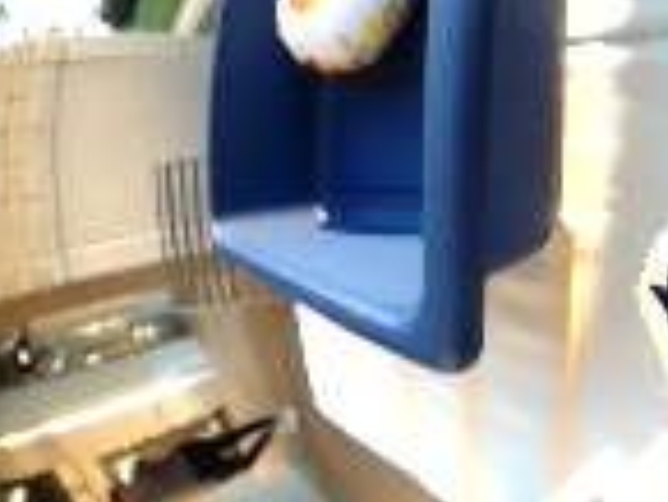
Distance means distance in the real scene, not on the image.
Going straight from pixel (403, 145) to pixel (191, 154) covers 1262 millimeters.
Looking at pixel (601, 324) and pixel (320, 439), what sits nearer the lens is pixel (601, 324).
Of pixel (315, 11) and pixel (186, 89), the one in front from the camera's view is pixel (315, 11).
From the lens, pixel (403, 145) is about 214 millimeters away.
The camera is separated from pixel (191, 154) by 1304 millimeters.
The direct distance between pixel (591, 172) and pixel (315, 11) works out to 167 millimeters.
The scene depth at pixel (591, 172) is 119 millimeters.
As the crow flies, pixel (186, 89) to pixel (601, 324) is 1464 millimeters.
